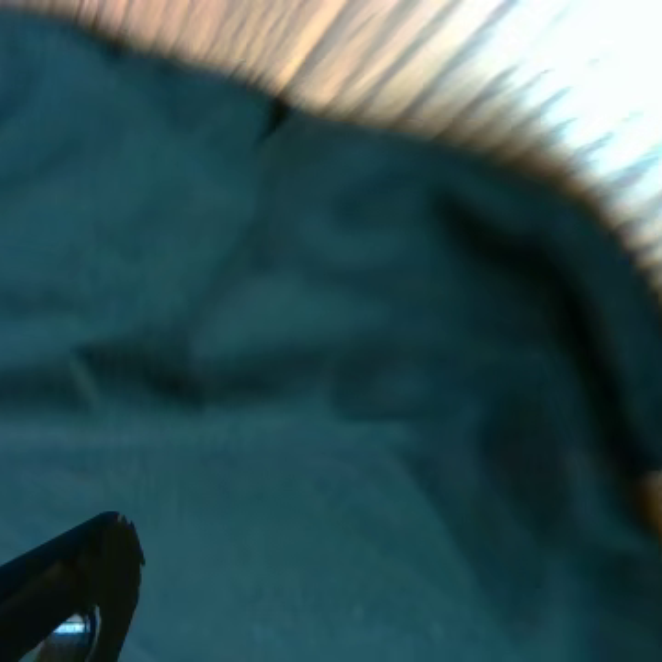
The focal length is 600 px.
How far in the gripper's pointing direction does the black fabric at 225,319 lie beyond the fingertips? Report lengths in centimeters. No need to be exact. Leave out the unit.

9

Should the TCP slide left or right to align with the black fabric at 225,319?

left

